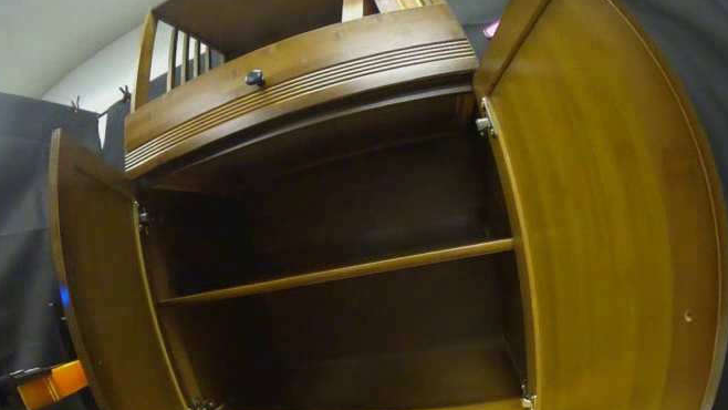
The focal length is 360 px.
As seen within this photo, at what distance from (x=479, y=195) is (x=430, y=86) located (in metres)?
0.364

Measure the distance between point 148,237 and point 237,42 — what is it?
2.559 feet

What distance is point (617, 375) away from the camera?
0.156 metres

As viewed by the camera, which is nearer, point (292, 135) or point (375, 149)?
point (292, 135)

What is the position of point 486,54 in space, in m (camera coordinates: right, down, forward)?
(0.122, -0.179, 0.317)

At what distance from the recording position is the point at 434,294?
752 millimetres

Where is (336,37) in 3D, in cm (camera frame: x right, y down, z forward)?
(-3.5, -28.6, 47.0)

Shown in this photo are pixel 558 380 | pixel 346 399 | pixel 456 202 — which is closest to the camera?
pixel 558 380

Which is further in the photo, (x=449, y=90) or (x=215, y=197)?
(x=215, y=197)

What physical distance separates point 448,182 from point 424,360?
44.7 centimetres

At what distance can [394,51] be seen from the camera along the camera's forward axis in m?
0.440

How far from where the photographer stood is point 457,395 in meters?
0.505

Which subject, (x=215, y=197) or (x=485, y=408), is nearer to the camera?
(x=485, y=408)

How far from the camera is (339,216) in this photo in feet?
2.649

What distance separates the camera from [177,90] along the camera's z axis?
52.6 cm

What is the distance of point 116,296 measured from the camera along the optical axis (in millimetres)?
373

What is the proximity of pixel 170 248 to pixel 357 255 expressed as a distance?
1.319ft

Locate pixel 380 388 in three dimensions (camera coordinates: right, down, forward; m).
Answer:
(0.035, 0.398, 0.600)

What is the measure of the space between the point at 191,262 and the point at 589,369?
0.656m

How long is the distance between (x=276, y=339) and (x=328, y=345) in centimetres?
14.6

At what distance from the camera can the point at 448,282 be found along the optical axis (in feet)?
2.448

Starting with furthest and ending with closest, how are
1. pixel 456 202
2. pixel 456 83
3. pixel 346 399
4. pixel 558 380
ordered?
1. pixel 456 202
2. pixel 346 399
3. pixel 456 83
4. pixel 558 380

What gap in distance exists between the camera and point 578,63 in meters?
0.164
